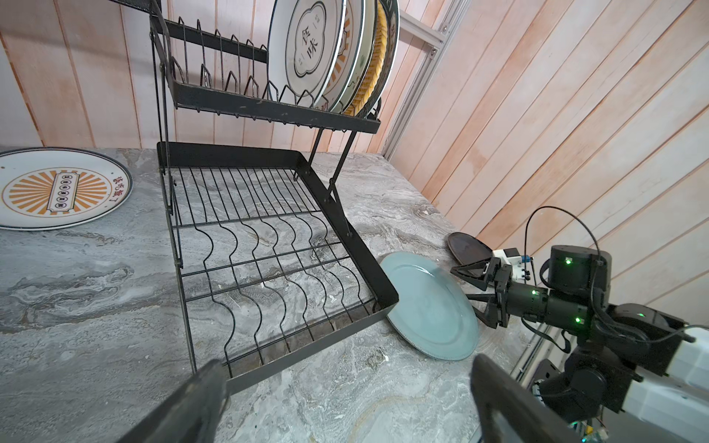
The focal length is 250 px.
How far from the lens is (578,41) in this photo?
0.575m

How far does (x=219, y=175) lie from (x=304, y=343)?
0.379 meters

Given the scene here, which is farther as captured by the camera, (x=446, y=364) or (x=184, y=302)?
(x=446, y=364)

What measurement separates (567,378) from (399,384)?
269 mm

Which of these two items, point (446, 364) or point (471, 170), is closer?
point (446, 364)

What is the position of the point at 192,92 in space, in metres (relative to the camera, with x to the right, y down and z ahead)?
(-0.136, -0.112, 0.218)

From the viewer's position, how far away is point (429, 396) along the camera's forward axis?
377 millimetres

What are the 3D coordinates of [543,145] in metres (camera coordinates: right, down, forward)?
(0.515, -0.204, 0.650)

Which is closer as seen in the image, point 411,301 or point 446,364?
point 446,364

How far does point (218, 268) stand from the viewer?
1.278 feet

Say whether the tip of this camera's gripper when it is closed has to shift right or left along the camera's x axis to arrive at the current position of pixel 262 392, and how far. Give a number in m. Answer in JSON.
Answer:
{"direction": "left", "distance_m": 0.102}

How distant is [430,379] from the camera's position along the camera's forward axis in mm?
397

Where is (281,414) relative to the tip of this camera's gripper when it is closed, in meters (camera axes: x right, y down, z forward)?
(-0.077, 0.156, 0.201)

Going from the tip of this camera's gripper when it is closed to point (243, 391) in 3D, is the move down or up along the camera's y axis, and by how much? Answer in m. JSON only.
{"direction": "down", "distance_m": 0.131}

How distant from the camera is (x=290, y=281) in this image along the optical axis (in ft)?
1.391

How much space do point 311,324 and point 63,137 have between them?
0.555 m

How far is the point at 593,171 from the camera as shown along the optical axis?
590mm

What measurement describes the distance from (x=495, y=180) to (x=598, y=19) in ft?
1.227

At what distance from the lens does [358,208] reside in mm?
652

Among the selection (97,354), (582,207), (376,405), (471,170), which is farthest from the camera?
(471,170)

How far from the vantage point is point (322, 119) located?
1.037 ft

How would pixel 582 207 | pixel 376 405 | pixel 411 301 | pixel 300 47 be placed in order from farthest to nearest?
pixel 582 207, pixel 411 301, pixel 300 47, pixel 376 405

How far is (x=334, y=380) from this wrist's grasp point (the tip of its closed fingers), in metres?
0.288

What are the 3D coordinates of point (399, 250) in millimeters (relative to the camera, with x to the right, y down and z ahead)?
(124, 51, 596)

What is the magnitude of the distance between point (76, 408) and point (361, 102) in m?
0.447

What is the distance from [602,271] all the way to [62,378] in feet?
2.184

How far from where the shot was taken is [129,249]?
1.185 ft
